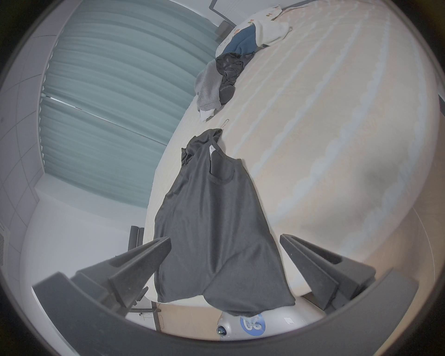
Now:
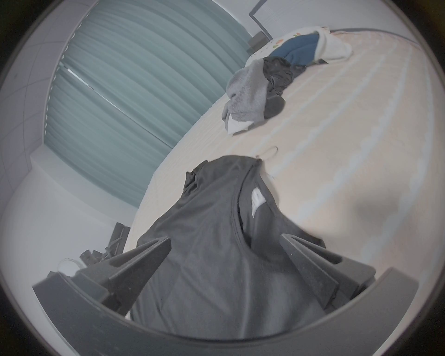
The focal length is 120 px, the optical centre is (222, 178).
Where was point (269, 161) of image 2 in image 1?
[224, 130]
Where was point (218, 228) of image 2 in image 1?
[198, 178]
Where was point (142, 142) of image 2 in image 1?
[138, 146]
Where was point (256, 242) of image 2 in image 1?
[214, 174]
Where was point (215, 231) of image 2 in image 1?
[197, 180]
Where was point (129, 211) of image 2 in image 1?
[139, 212]
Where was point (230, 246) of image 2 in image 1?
[204, 183]
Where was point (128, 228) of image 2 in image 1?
[142, 228]
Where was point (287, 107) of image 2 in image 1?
[235, 92]
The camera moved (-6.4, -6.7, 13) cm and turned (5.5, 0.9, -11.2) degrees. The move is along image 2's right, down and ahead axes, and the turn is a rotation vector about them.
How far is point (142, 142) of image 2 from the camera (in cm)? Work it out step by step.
Same point in image 1: (138, 146)
Lens distortion: too large to triangulate
Depth by eye: about 143.6 cm
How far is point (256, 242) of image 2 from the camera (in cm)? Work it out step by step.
Same point in image 1: (214, 174)
Lens distortion: too large to triangulate
Depth by eye: about 13.7 cm
